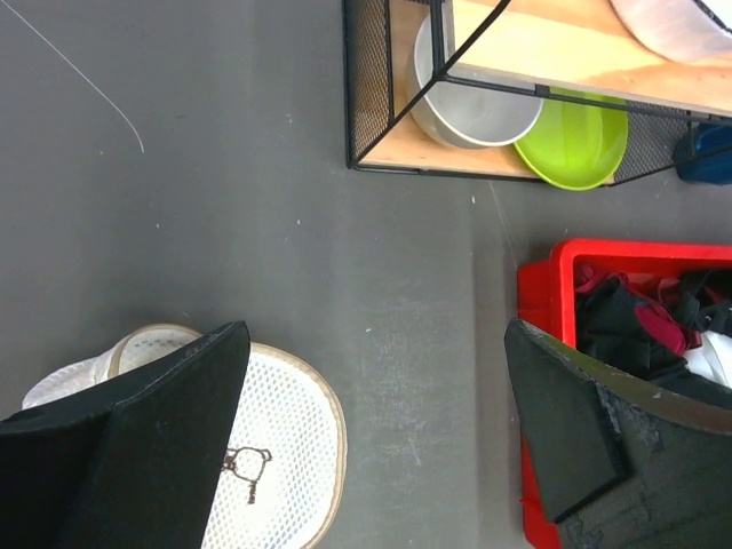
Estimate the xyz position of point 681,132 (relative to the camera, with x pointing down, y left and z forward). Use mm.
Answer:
(-172, -371, 530)

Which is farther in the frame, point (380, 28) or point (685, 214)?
point (685, 214)

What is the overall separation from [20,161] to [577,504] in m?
0.38

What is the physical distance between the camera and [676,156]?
0.52m

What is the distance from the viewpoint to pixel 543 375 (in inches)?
4.55

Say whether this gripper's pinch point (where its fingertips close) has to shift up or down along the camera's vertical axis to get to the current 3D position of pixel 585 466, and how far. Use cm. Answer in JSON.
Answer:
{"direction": "down", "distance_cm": 2.1}

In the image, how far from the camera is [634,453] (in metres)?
0.07

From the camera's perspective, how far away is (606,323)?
0.39 meters

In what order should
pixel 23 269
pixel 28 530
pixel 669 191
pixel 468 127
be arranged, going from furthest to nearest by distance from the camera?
pixel 669 191 > pixel 468 127 > pixel 23 269 > pixel 28 530

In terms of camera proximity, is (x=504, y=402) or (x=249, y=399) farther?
(x=504, y=402)

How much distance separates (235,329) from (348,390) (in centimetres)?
24.7

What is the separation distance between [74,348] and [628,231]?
53.5cm

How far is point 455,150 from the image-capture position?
0.40m

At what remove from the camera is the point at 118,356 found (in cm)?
27.2

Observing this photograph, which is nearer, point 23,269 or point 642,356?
point 23,269

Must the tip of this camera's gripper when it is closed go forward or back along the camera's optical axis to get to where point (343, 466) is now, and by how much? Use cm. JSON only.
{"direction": "forward", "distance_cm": 16.2}

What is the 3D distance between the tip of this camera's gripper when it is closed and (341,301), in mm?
227

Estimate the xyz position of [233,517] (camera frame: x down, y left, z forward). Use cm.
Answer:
(16.6, 9.5, 30.4)

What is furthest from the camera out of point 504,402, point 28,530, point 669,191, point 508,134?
point 669,191

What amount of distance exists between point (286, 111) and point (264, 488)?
29.3 centimetres

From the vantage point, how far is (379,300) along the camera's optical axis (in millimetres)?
386

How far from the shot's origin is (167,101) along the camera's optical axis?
1.112 feet

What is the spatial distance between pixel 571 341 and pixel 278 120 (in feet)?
0.97

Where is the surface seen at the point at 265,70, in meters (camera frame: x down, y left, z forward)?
(-0.169, 0.088, 0.367)

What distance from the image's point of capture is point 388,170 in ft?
1.29

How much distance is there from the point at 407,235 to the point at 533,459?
290 mm

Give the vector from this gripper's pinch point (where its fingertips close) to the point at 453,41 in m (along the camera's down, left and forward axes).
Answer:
(-0.140, -0.041, 0.080)
